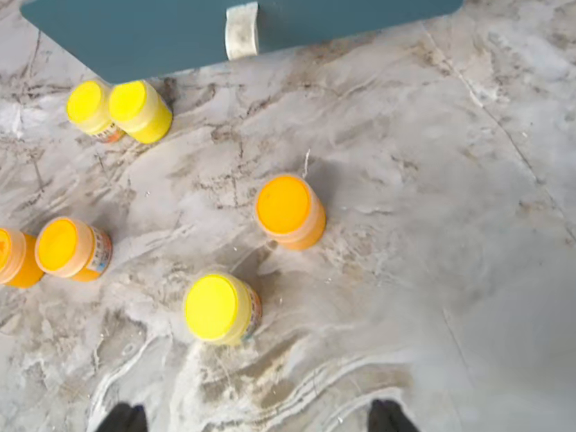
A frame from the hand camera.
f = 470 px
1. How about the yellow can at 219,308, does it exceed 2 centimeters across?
Yes
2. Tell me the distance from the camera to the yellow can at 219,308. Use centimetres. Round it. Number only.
24
